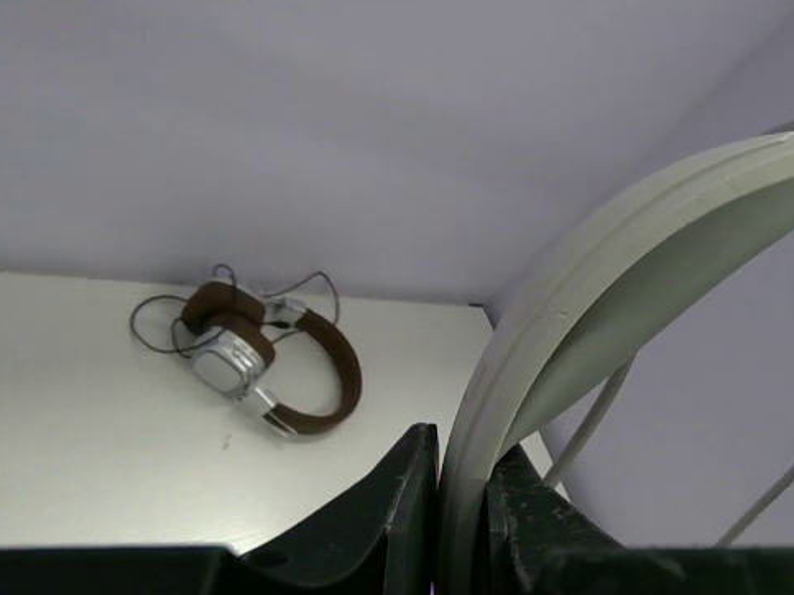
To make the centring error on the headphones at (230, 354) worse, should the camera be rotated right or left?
right
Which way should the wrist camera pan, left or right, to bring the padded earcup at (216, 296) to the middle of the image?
left
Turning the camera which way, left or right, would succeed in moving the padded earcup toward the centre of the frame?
left
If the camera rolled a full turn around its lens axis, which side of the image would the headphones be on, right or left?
left
